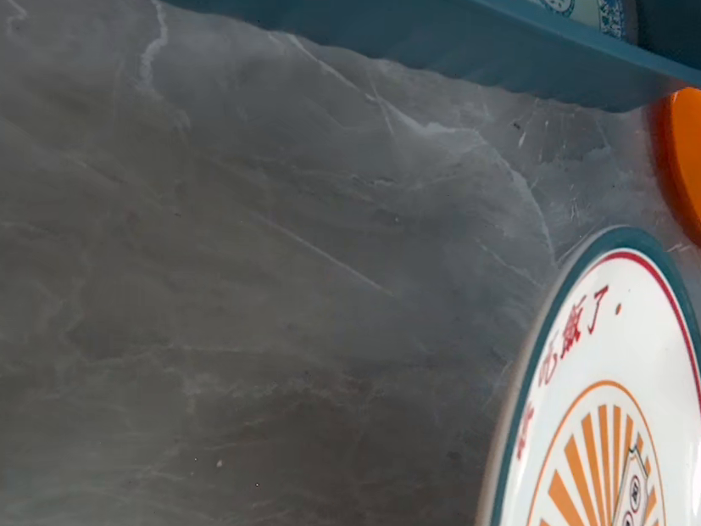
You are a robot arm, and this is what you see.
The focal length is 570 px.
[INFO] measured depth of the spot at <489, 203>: 28 cm
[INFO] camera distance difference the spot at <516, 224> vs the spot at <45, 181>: 10 cm
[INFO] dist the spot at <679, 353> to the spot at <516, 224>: 13 cm
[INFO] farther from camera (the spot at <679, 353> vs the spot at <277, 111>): the spot at <277, 111>
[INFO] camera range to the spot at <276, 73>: 24 cm
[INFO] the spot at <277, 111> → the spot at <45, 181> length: 8 cm
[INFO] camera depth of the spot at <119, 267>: 19 cm
